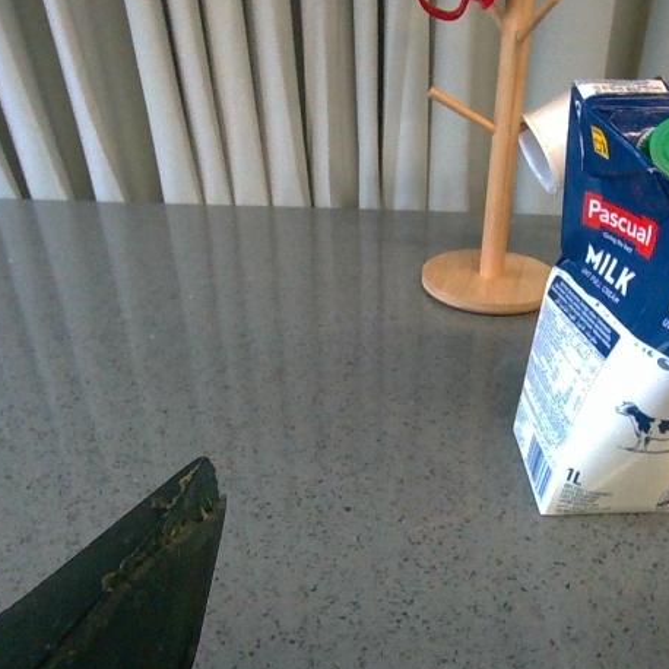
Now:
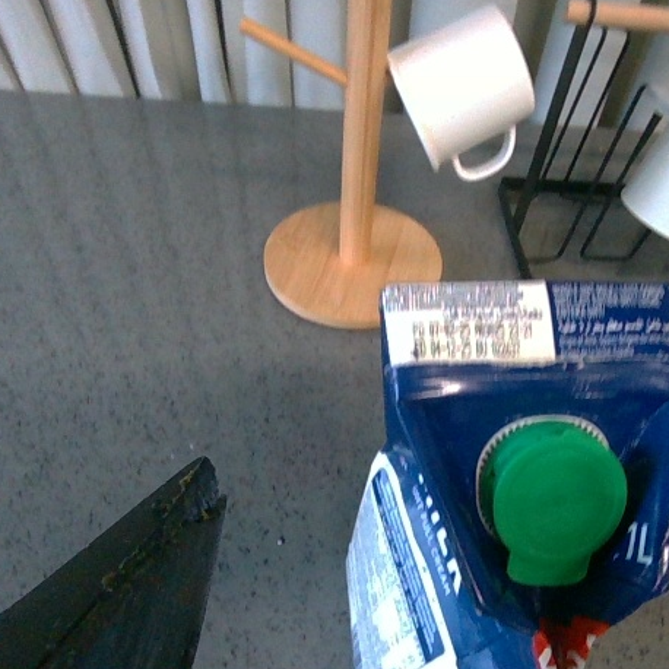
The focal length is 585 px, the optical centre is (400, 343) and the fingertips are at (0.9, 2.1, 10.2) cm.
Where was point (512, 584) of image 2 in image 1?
out of view
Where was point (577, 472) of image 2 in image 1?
out of view
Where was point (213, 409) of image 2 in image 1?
[395, 351]
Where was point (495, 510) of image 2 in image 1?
[651, 152]
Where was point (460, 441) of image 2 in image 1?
[627, 131]
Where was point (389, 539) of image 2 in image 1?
[566, 312]
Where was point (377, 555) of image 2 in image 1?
[556, 335]
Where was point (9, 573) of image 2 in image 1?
[260, 422]
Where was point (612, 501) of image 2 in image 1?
out of view
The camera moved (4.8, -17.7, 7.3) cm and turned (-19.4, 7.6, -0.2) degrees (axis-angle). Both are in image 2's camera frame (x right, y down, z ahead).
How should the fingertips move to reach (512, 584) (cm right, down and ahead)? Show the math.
Match in image 1: out of view, so can't triangulate
Depth by eye ≈ 12.0 cm
Right of the camera = (x - centre x) · depth / focal length = (512 - 400) · 12.0 / 585 = 2.3 cm
Down from the camera = (y - centre y) · depth / focal length = (584 - 343) · 12.0 / 585 = 4.9 cm
From the fingertips = (right, down, depth) - fingertips = (2.3, 4.9, 12.0) - (0.9, 2.1, 10.2) = (1.4, 2.8, 1.8) cm
Is that point where the fingertips would close? no
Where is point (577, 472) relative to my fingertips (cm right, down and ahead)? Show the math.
Match in image 1: out of view, so can't triangulate
Depth by eye ≈ 12.0 cm
Right of the camera = (x - centre x) · depth / focal length = (577 - 400) · 12.0 / 585 = 3.6 cm
Down from the camera = (y - centre y) · depth / focal length = (472 - 343) · 12.0 / 585 = 2.6 cm
From the fingertips = (right, down, depth) - fingertips = (3.6, 2.6, 12.0) - (0.9, 2.1, 10.2) = (2.7, 0.5, 1.8) cm
Is that point where the fingertips would close? maybe
